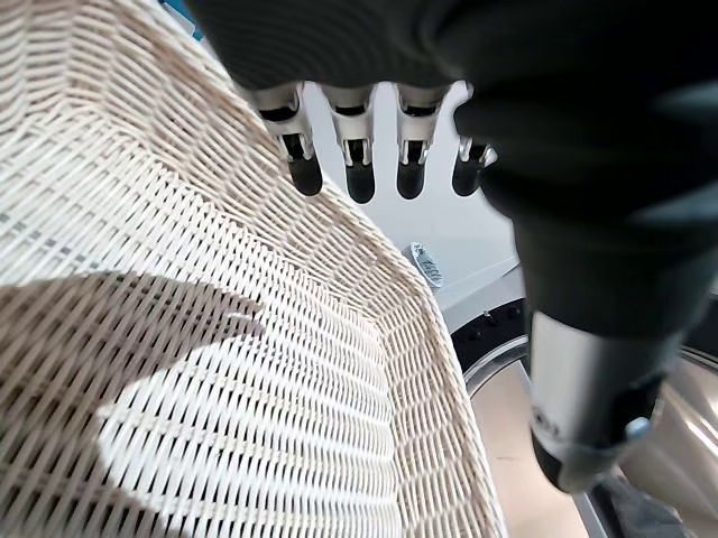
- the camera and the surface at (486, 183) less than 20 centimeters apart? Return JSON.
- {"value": true}
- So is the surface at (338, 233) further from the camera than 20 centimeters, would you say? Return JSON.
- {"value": true}
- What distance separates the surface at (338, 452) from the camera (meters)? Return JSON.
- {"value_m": 0.226}
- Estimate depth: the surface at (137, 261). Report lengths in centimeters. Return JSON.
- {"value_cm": 17.5}
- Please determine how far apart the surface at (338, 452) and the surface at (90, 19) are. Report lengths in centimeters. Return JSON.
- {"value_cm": 26.9}
